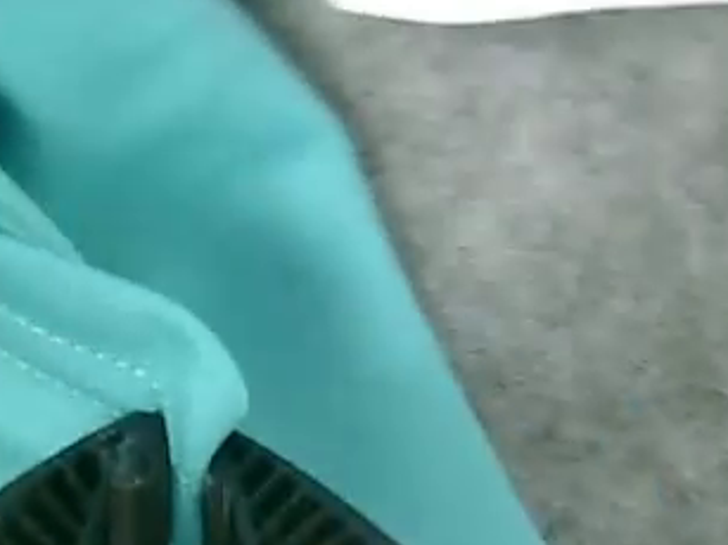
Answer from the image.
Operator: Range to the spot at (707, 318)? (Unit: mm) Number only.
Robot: 180
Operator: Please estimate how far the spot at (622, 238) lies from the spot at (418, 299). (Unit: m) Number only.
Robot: 0.034
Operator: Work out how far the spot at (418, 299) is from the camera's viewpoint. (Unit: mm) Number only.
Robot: 170
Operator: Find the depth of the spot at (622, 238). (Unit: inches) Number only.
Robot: 6.9
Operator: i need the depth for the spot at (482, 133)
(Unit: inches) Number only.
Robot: 6.5
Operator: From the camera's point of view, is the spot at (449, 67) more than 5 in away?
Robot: yes
